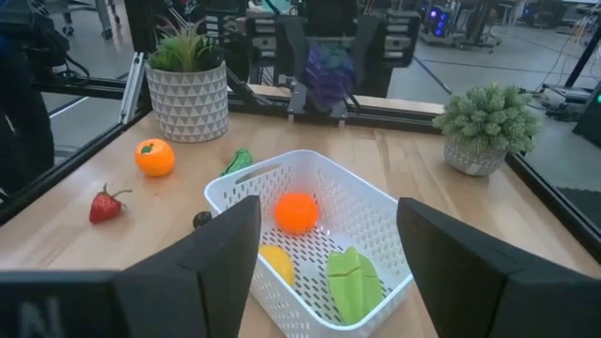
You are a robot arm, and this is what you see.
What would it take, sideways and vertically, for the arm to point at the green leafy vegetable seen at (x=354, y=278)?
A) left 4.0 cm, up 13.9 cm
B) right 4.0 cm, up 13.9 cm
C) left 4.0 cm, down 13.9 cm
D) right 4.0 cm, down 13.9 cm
D)
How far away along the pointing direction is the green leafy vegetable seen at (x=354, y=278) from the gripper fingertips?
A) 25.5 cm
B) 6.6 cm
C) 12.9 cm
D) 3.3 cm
C)
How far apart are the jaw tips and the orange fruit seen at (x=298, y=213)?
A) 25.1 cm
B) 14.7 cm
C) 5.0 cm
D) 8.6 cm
A)
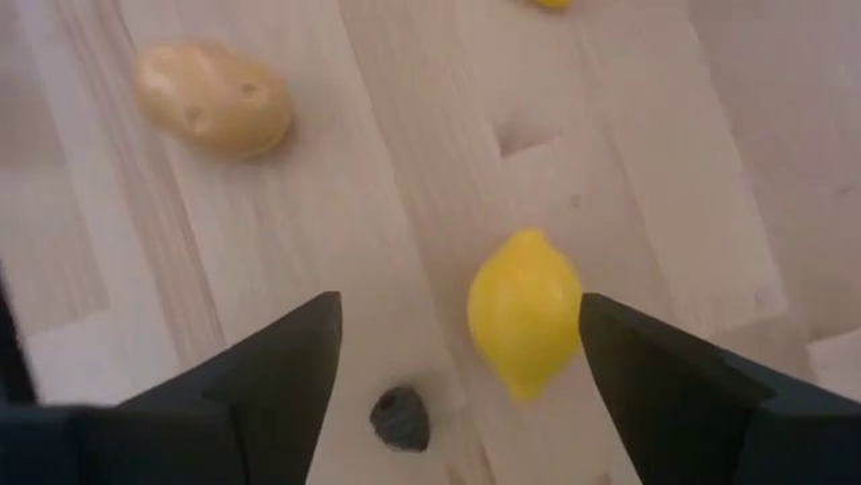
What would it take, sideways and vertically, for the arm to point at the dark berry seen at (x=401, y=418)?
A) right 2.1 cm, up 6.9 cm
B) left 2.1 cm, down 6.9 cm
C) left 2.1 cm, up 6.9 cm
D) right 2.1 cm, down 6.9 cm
B)
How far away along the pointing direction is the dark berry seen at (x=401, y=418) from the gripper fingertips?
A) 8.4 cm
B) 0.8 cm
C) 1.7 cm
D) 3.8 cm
D)
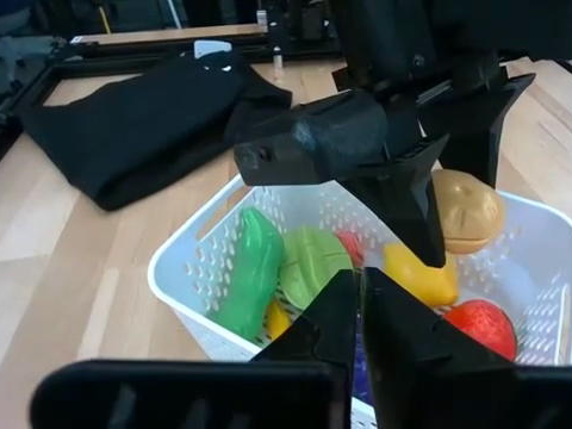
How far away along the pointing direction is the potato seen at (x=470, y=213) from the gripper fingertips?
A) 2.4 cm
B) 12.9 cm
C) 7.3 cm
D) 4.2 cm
C)
